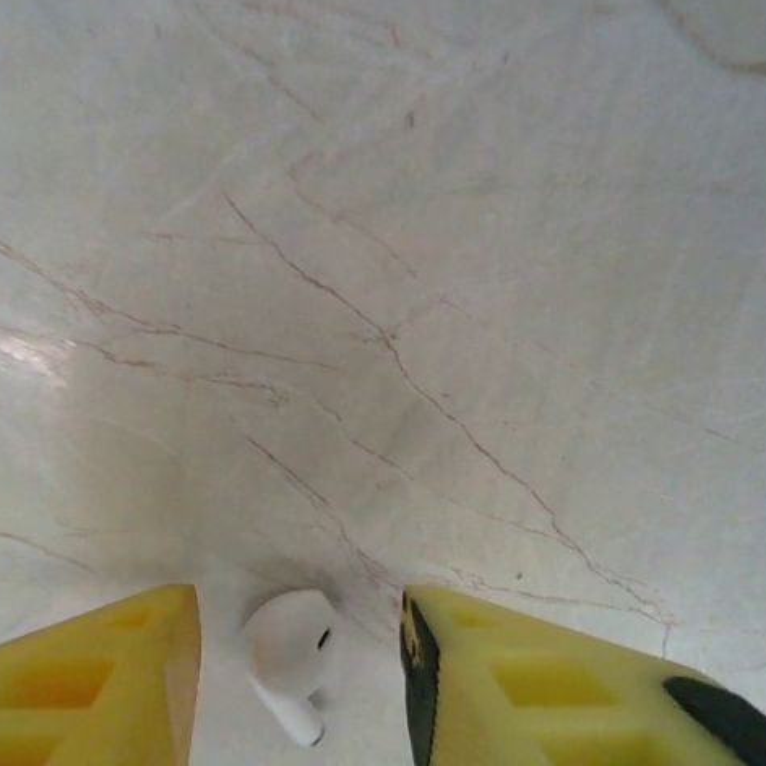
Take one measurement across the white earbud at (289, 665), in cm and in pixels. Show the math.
True size ≈ 1.2 cm
Edge pixels: (249, 661), (324, 669)
Size in pixels = √((324 − 249)² + (669 − 661)²) = 75 px
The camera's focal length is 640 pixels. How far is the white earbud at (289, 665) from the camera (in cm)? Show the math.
Distance = focal length × true size ÷ size in pixels = 640 × 1.2 ÷ 75 = 10.2 cm
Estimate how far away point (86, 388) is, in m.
0.088
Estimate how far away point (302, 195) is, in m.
0.080
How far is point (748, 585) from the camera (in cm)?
11.0
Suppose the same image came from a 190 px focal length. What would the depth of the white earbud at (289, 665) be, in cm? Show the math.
Distance = focal length × true size ÷ size in pixels = 190 × 1.2 ÷ 75 = 3.0 cm
